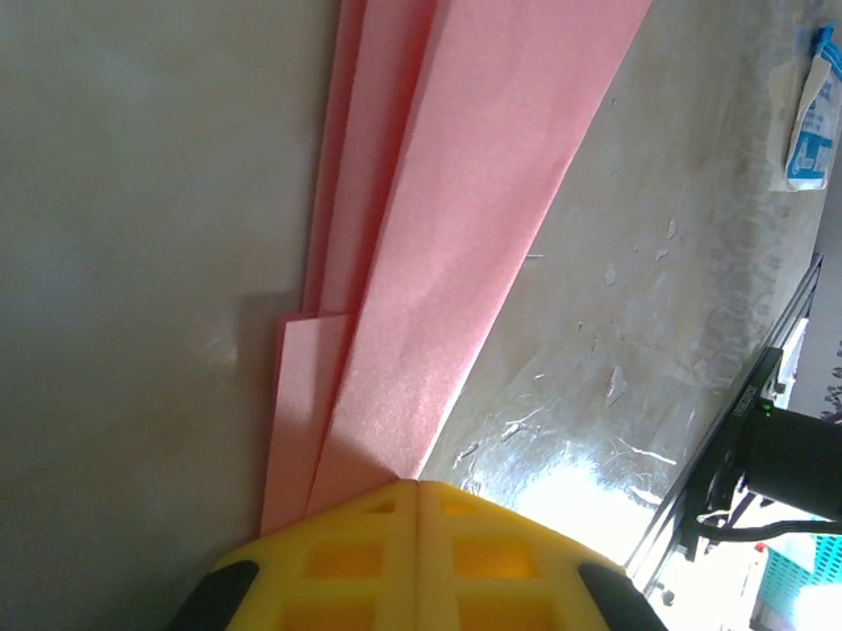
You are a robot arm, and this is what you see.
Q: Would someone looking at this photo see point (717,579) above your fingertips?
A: no
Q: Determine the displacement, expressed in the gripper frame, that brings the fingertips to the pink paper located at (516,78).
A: 16 millimeters right; 71 millimeters up; 21 millimeters forward
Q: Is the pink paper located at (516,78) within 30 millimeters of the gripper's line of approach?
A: no
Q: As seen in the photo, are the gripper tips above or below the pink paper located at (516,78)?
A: below
